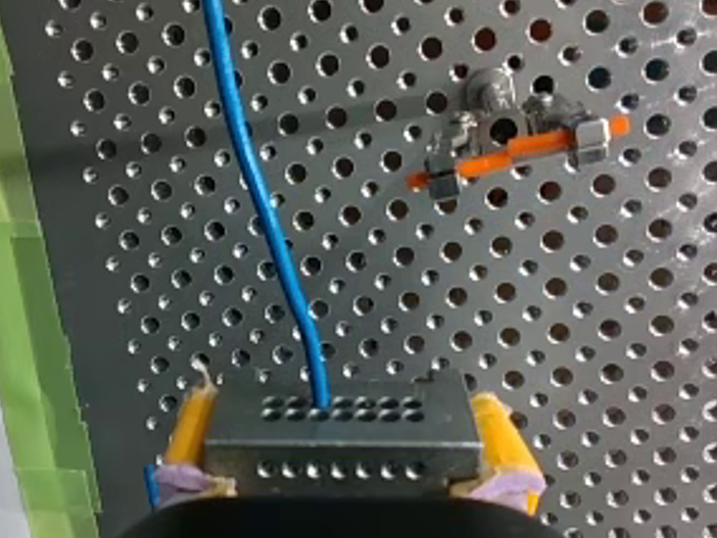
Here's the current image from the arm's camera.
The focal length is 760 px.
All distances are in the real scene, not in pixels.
- I'd like to know the distance between the spot at pixel (x=329, y=152) and the spot at pixel (x=645, y=375). Round it.
- 0.16 m
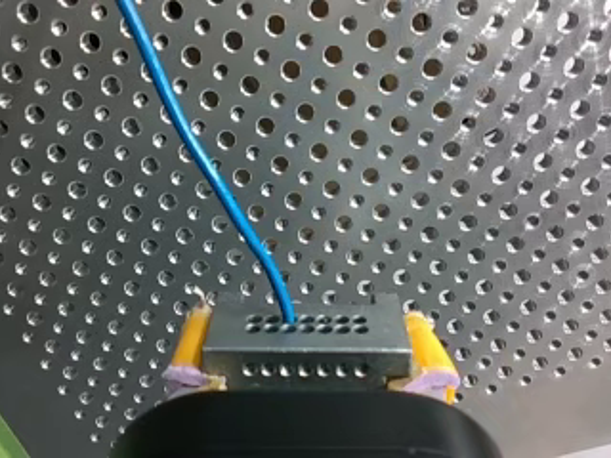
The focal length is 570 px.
- I'd like to know the distance between the spot at pixel (x=392, y=107) and the spot at pixel (x=220, y=58). Round it.
- 0.08 m
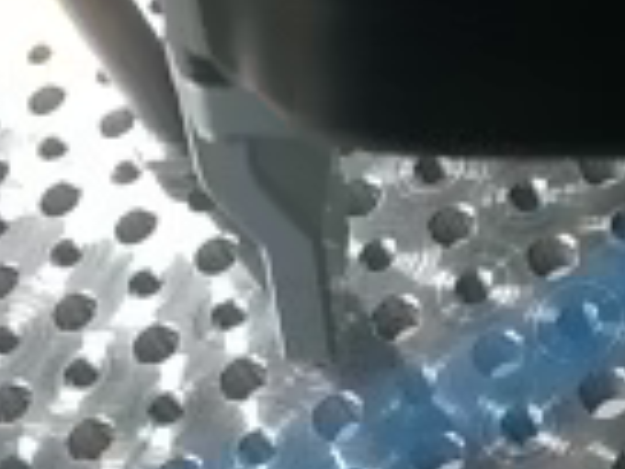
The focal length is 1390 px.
- I'd like to know the distance between the spot at pixel (x=268, y=319) and the spot at pixel (x=337, y=393). Round it.
- 0.02 m
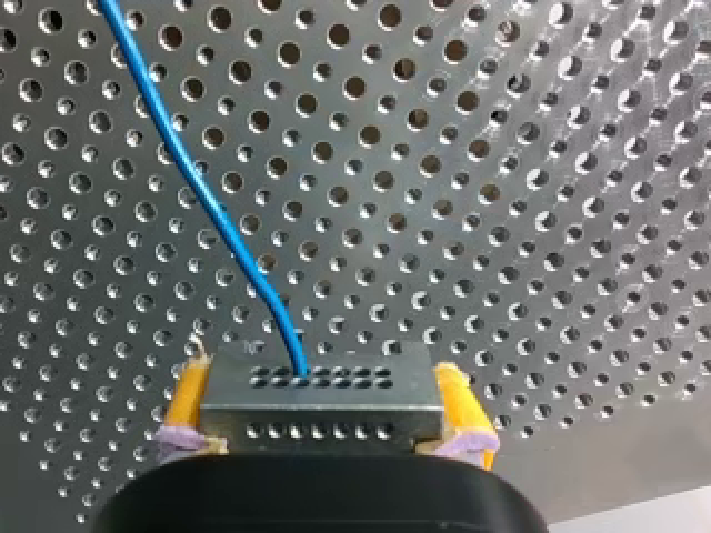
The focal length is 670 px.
- I'd like to know the distance between the spot at pixel (x=558, y=418) and the spot at pixel (x=612, y=180). Round it.
- 0.12 m
